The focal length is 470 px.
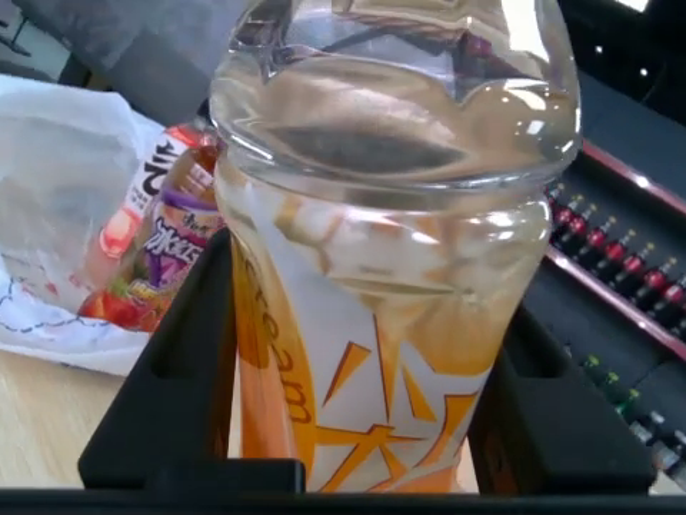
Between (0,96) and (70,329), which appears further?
(0,96)

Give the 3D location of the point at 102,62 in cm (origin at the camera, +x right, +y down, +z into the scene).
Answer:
(-35.9, -29.2, 68.2)

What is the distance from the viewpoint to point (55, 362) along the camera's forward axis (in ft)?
1.063

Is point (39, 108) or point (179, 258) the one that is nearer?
point (179, 258)

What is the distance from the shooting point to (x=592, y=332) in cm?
190.4

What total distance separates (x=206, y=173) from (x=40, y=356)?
0.165 m

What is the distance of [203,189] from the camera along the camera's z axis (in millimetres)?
322

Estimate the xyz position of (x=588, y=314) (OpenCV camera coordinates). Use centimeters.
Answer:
(97.3, 22.4, 195.5)

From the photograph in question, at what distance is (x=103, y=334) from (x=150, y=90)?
0.474m

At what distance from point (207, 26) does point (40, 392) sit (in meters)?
0.566

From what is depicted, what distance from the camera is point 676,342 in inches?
69.87

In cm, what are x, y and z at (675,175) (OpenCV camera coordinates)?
(145.6, -36.2, 218.4)

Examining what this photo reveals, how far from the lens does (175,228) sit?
327 mm

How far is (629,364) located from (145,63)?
190.1cm

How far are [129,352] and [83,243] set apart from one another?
0.201 meters

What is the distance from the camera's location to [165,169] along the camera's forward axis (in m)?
0.393

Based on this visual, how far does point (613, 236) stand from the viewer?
2.059 metres

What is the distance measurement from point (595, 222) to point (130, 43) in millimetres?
1997

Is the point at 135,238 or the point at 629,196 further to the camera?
the point at 629,196

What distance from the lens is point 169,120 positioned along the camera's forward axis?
0.665 m

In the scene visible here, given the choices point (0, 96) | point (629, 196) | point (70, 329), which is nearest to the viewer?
point (70, 329)

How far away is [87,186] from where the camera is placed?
490 millimetres

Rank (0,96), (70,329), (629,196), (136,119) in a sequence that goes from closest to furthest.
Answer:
(70,329), (0,96), (136,119), (629,196)
